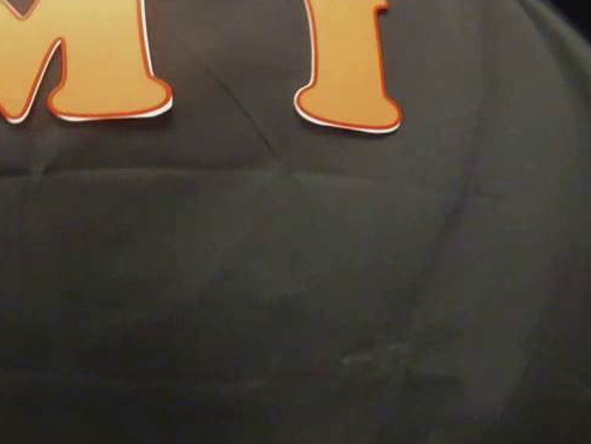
Comparing how far the point at column 25, row 438 and the point at column 112, row 197 are from the camera, the farther is the point at column 25, row 438.
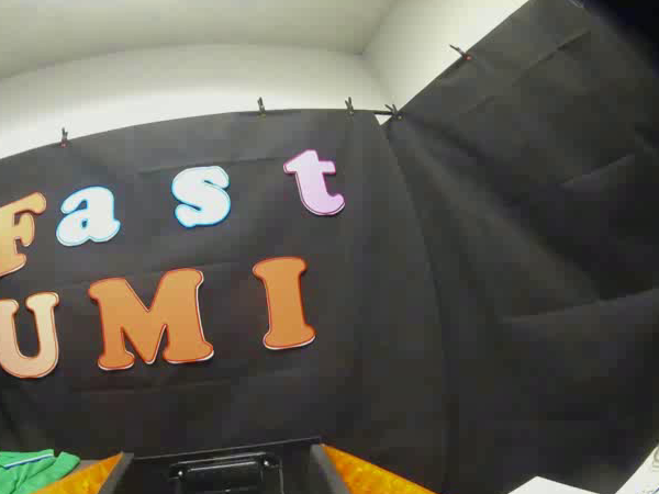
Comparing how far the point at column 204, row 43 and the point at column 121, row 435 are from the camera, the farther is the point at column 204, row 43.
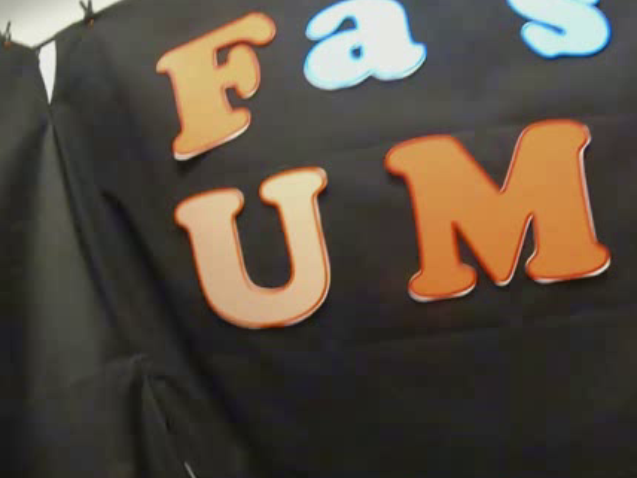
Comparing how far the point at column 95, row 40 and the point at column 76, row 356 are from the camera, the farther is the point at column 95, row 40.
